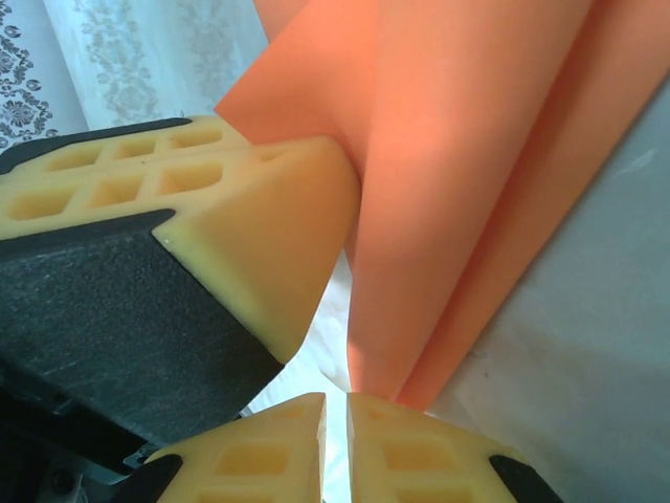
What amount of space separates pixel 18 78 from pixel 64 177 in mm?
550

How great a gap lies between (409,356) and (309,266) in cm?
2.8

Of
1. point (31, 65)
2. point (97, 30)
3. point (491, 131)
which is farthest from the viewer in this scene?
point (31, 65)

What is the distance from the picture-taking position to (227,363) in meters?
0.072

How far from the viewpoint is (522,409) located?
6.8cm

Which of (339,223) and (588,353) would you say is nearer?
(588,353)

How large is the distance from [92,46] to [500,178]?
1.124ft

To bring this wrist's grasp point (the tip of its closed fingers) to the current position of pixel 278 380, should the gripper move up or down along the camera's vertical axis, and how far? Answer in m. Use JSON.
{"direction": "down", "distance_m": 0.020}

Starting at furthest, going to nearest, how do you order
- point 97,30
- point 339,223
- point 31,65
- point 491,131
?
point 31,65, point 97,30, point 339,223, point 491,131

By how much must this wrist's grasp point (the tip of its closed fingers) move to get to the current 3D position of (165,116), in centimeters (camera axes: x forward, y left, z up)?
(10.1, 8.1, 10.1)

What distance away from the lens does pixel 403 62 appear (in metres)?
0.055

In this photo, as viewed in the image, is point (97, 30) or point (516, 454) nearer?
point (516, 454)

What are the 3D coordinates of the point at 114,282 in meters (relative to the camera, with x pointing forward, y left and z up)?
(0.059, 0.032, -0.004)

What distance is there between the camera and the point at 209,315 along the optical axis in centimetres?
6.5

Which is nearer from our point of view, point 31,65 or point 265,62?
point 265,62

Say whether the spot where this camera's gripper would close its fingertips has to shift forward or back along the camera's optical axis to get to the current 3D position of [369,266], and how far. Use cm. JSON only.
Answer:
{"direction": "back", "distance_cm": 1.7}

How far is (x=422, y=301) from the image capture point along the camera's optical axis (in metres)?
0.074

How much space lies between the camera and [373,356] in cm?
8.8

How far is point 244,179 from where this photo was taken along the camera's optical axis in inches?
2.60

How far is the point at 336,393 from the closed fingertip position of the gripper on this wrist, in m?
0.041

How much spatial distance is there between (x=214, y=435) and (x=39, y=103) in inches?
22.70

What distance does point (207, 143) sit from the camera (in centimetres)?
8.4

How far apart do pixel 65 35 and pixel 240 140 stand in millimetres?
442

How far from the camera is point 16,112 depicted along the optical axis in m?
0.480

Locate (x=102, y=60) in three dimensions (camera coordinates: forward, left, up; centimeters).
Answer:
(28.4, 16.3, 13.6)

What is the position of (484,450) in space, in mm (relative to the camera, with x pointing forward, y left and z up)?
(65, -24, -31)

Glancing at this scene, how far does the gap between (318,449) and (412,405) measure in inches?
1.12
